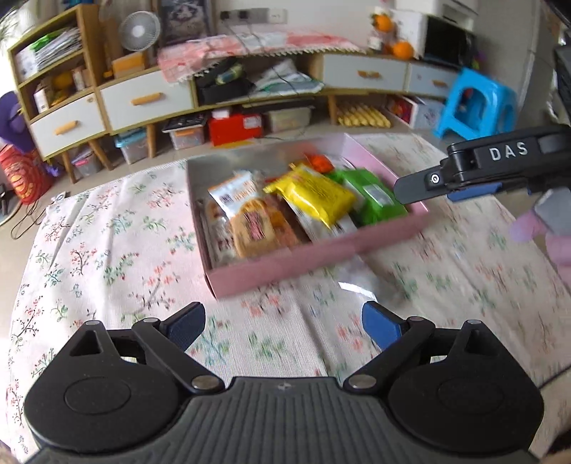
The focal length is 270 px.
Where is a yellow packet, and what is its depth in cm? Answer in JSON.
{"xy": [320, 197], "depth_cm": 24.9}
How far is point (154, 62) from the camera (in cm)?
78.8
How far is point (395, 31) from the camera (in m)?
0.928
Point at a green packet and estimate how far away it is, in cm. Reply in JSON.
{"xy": [375, 205], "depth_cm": 27.1}
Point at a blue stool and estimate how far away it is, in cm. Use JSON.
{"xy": [488, 113], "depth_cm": 86.7}
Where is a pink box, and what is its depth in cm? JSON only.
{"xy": [209, 170], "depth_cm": 34.5}
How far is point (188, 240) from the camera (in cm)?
29.2
